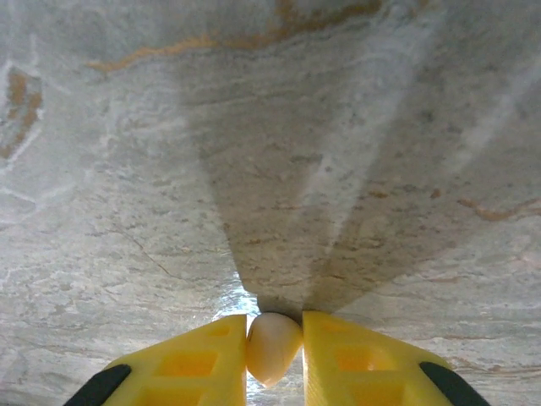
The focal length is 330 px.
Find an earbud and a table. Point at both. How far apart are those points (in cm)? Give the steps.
Earbud: pixel (271, 348), depth ≈ 8.2 cm
Table: pixel (127, 168), depth ≈ 6.4 cm
Offset across the image ≈ 5.1 cm
Depth offset = 8.2 - 6.4 = 1.8 cm
Distance = √(offset across the image² + depth offset²) = √(5.1² + 1.8²) = 5.4 cm
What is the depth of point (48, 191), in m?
0.073
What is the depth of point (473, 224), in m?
0.061
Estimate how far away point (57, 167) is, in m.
0.067
